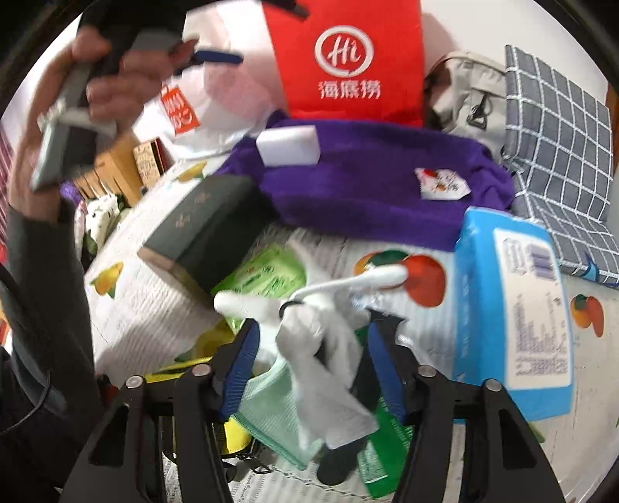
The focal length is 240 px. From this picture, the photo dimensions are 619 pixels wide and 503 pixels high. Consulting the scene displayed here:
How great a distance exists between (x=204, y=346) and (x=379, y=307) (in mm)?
154

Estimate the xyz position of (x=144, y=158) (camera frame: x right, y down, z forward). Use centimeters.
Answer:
(-61.4, -38.0, 63.9)

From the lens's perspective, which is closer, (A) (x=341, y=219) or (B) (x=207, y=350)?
(B) (x=207, y=350)

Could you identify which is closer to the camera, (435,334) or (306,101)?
(435,334)

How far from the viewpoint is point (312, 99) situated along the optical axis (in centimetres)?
32.4

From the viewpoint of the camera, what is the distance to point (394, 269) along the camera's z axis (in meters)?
0.169

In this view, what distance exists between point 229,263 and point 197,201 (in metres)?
0.070

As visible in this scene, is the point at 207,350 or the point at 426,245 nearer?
the point at 207,350

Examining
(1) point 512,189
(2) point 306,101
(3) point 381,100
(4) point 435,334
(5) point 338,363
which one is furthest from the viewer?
(2) point 306,101

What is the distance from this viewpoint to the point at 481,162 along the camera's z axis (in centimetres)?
22.7

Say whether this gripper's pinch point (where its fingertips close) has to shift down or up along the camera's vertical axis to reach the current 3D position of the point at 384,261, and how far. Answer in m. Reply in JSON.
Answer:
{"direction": "up", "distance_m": 0.038}

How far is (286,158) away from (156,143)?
64.4 centimetres

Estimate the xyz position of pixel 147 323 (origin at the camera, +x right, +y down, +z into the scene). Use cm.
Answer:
(-17.9, 6.5, 20.6)

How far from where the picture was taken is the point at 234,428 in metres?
0.119

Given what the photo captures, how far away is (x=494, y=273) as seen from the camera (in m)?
0.122

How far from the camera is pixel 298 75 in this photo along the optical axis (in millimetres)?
293

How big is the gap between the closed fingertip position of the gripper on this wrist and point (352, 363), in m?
0.041

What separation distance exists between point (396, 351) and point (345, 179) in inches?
9.60

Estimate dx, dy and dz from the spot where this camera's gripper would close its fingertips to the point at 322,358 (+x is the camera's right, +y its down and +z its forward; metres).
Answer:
(0.004, 0.025, 0.016)

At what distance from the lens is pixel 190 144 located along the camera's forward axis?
1.238 ft

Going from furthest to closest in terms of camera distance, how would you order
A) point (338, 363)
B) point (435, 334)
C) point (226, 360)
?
point (435, 334) > point (338, 363) > point (226, 360)

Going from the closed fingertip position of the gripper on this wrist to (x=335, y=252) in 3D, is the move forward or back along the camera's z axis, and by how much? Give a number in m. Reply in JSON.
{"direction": "forward", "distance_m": 0.096}

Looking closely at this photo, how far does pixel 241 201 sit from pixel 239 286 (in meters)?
0.079

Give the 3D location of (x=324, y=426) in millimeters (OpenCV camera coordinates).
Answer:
(6, 92, 112)

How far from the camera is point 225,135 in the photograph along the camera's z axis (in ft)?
1.161

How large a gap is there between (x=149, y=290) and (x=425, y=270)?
0.298 m

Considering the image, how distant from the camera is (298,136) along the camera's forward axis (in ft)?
0.919
